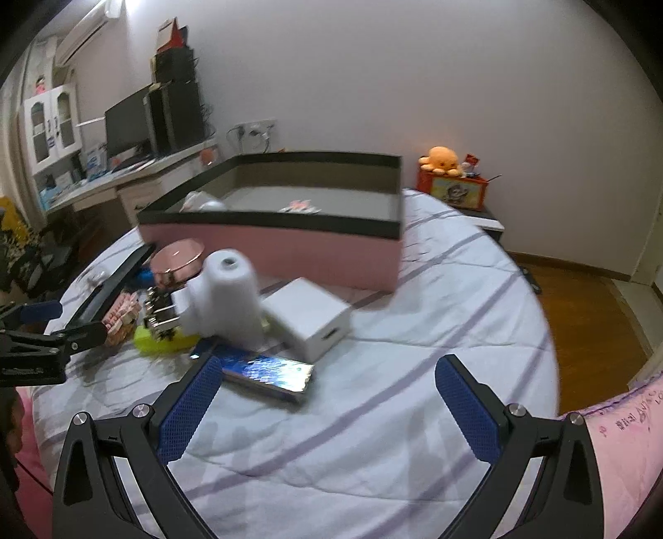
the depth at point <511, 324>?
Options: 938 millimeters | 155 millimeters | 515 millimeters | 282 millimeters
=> 155 millimeters
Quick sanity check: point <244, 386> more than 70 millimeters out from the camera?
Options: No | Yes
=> Yes
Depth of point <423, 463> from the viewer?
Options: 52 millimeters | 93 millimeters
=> 93 millimeters
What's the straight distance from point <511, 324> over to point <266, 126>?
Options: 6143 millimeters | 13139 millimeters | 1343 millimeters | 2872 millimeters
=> 1343 millimeters
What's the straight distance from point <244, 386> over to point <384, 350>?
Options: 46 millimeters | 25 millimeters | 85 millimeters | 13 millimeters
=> 85 millimeters
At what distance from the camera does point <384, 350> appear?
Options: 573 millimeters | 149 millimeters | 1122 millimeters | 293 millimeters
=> 149 millimeters
